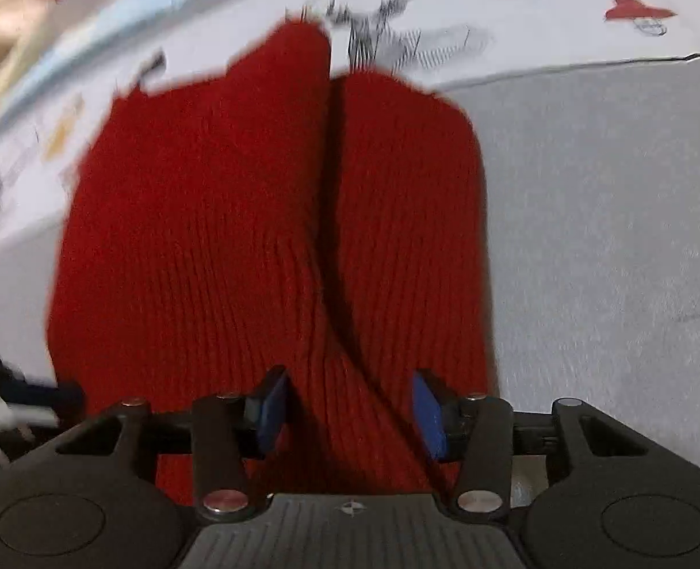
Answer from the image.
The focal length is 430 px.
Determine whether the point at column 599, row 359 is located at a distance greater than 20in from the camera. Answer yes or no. no
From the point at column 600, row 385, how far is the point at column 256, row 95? 9.3in
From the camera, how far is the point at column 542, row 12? 11.5in
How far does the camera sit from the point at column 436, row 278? 7.1in
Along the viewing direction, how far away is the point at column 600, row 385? 7.1in
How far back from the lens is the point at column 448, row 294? 7.1in
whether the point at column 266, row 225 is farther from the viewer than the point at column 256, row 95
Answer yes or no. no
